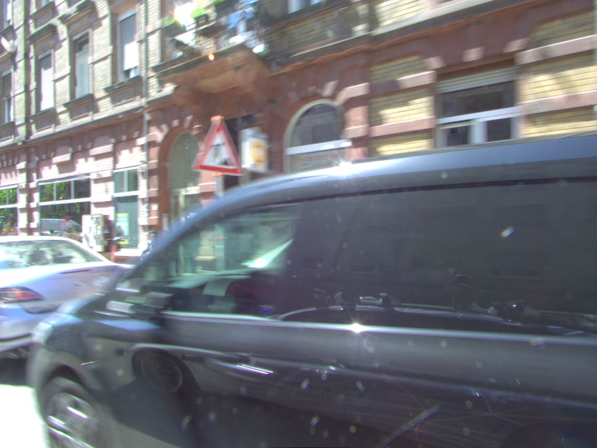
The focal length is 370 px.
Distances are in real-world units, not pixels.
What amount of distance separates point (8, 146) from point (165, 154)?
8393 millimetres

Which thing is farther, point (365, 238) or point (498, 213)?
point (365, 238)

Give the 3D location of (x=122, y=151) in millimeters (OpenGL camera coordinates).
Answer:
(-5008, 1978, -10637)

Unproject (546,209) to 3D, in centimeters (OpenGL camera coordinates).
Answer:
(75, 4, -109)

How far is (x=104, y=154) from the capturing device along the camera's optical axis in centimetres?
1112

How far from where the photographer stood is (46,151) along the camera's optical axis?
43.1 feet

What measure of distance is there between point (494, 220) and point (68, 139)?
14.0m

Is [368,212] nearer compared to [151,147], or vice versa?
[368,212]

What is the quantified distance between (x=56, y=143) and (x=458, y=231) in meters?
14.6

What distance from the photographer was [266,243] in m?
1.61

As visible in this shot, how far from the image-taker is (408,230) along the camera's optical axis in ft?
4.23

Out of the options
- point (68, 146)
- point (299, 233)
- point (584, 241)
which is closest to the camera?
point (584, 241)

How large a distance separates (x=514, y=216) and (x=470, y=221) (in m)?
0.13

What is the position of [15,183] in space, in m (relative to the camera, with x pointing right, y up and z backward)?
(-10.47, 1.42, -13.87)

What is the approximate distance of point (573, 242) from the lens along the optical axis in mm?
1062

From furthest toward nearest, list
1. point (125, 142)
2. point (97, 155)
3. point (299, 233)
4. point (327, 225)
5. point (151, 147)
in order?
point (97, 155), point (125, 142), point (151, 147), point (299, 233), point (327, 225)

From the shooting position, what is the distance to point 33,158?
13637 millimetres

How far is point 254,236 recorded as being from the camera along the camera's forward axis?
165cm

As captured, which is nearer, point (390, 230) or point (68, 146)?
point (390, 230)

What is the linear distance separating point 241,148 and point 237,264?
4.17 meters

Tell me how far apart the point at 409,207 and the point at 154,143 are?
9448mm

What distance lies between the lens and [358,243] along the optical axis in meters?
1.38

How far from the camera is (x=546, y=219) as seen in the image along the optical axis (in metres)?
1.09
